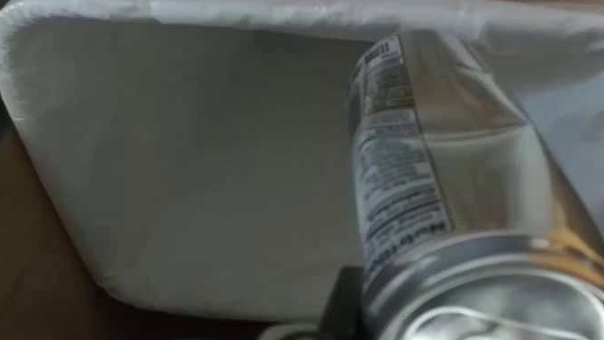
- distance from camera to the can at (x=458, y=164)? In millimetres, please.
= 158
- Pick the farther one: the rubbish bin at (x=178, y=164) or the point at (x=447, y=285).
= rubbish bin at (x=178, y=164)
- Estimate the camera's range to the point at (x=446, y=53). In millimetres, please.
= 217
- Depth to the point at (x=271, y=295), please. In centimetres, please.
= 49.7
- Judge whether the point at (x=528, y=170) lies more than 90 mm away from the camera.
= Yes
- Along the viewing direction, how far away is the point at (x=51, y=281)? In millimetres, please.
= 466
